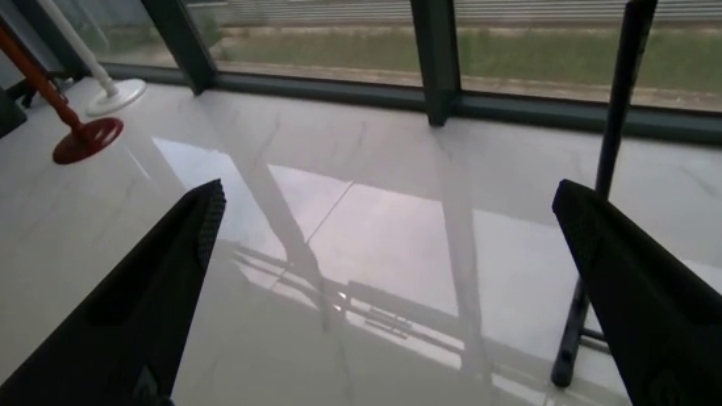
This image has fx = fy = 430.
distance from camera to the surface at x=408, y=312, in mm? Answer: about 1160 mm
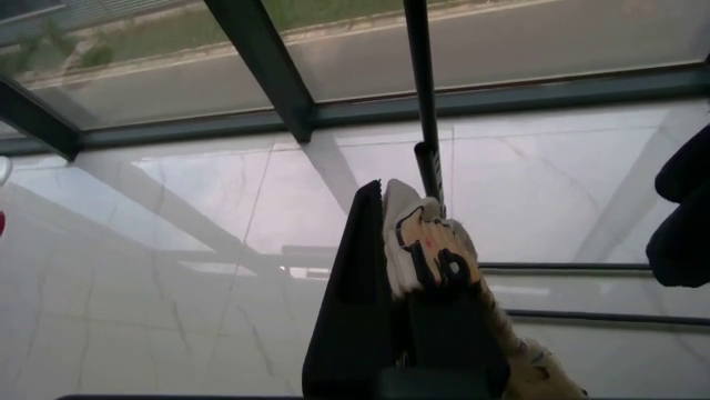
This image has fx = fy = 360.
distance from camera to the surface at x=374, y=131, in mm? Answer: about 1523 mm
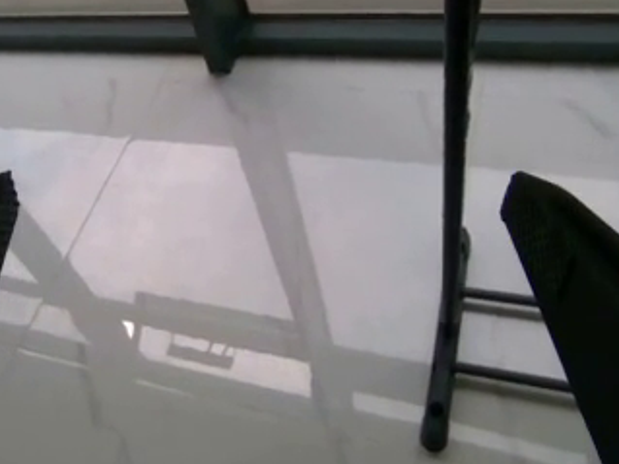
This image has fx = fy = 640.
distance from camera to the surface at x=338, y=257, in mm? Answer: about 1277 mm
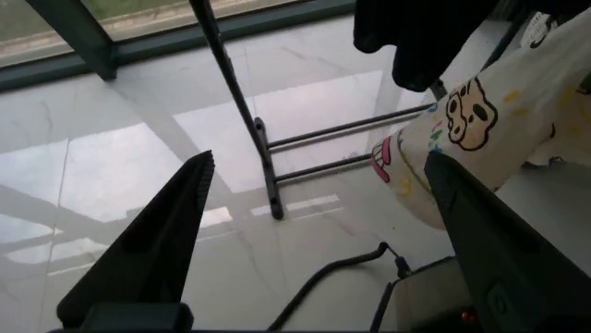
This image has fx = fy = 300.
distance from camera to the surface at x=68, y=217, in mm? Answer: about 1106 mm
